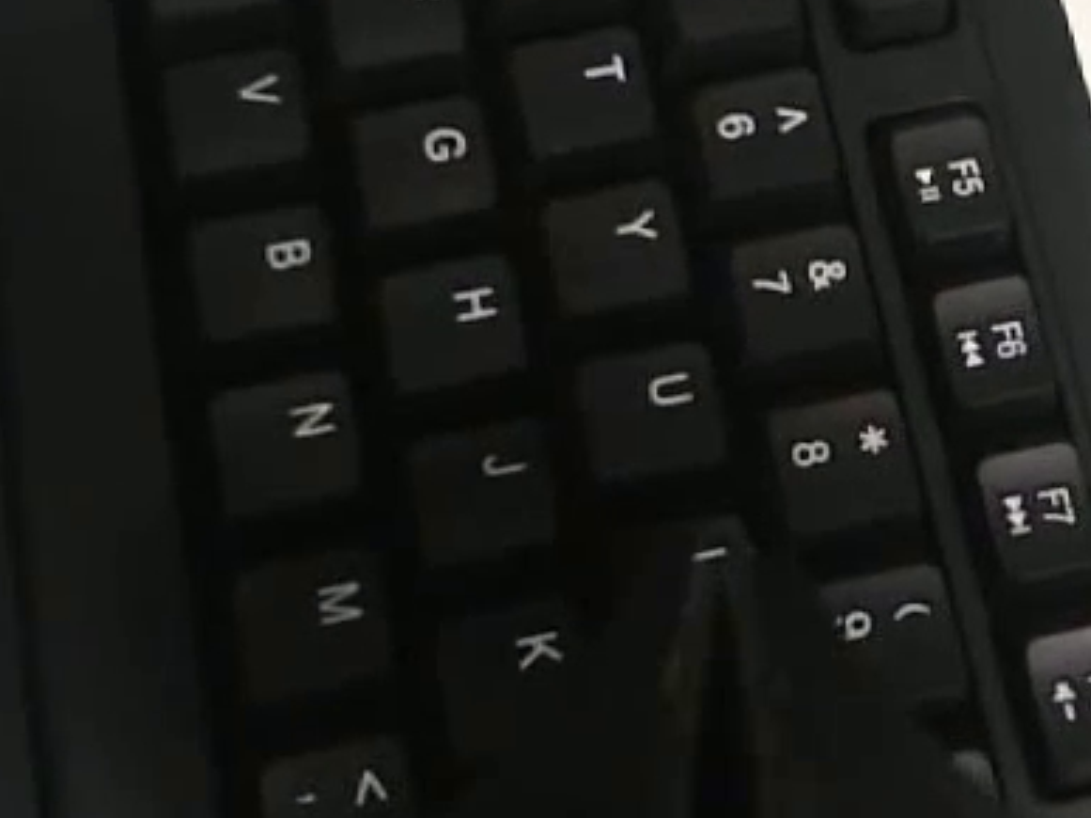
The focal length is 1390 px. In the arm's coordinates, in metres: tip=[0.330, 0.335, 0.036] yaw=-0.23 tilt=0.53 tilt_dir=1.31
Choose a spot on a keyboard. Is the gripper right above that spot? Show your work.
Keyboard: at (415, 170)
Where the gripper would land: (706, 704)
Gap right in the image ~ -0.033 m
Gap up in the image ~ 0.056 m
Image right, in the arm's axes = (cos(yaw), sin(yaw)) = (cos(-0.23), sin(-0.23)) = (0.974, -0.228)
Image up, in the arm's axes = (-sin(yaw), cos(yaw)) = (0.228, 0.974)
Move = gap right * image right + gap up * image up = -0.033 * (0.974, -0.228) + 0.056 * (0.228, 0.974) = (-0.019, 0.062) m
Goal = tip + move = (0.330, 0.335) + (-0.019, 0.062) = (0.311, 0.397) m
Length of the move = sqrt((-0.019)**2 + 0.062**2) = 0.065 m
Lined up (within 0.02 m)? 0.065 >= 0.02, so no
